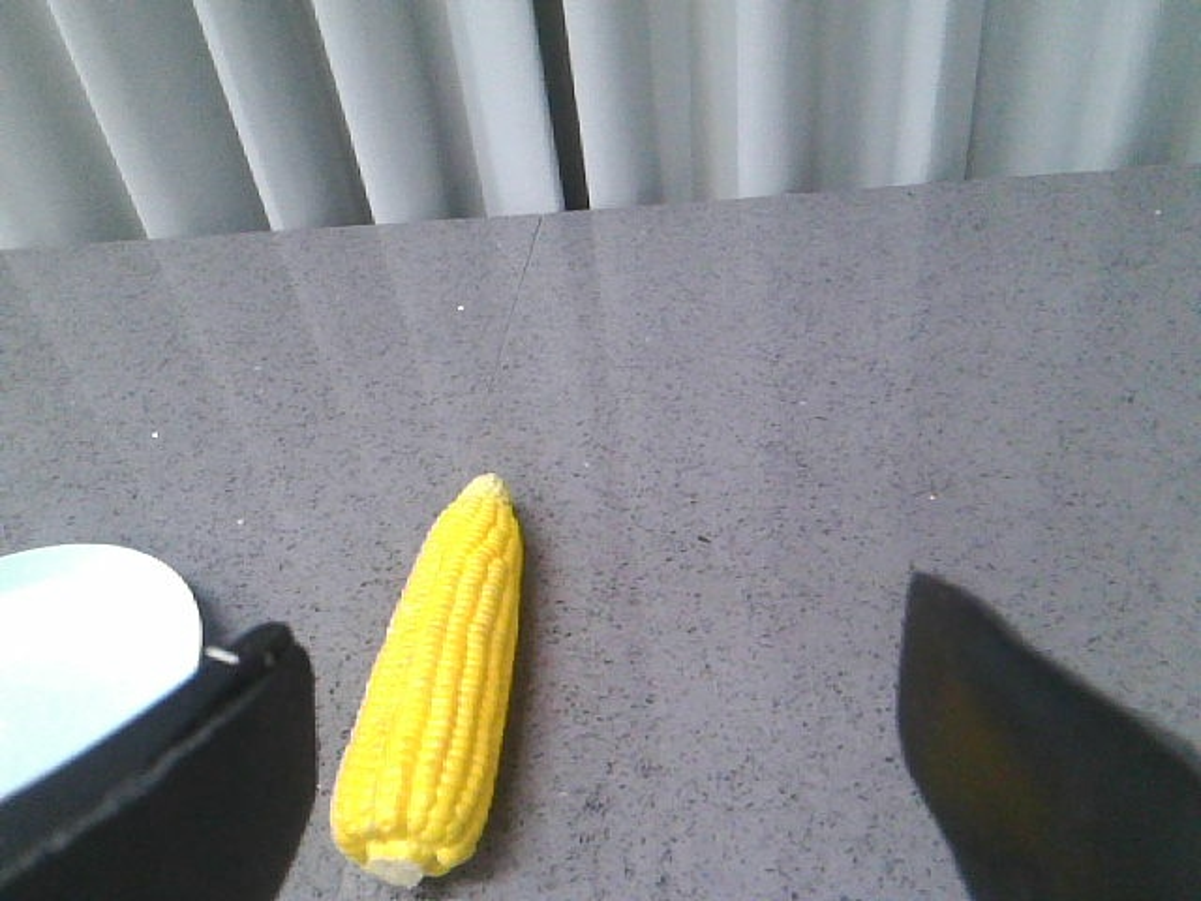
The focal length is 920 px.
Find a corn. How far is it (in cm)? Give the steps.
Pixel: (438, 686)
Edges: (377, 658), (510, 700)
Size in the image = √((510 - 377)² + (700 - 658)²) = 139 px
Physical size ≈ 5.0 cm
Distance from the camera = focal length · physical size / size in the image = 920 · 5.0 / 139 = 33.1 cm
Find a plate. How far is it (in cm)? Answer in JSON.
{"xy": [76, 631], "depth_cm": 41.3}
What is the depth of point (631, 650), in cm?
37.4
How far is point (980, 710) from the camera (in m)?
0.096
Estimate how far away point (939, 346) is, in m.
0.515
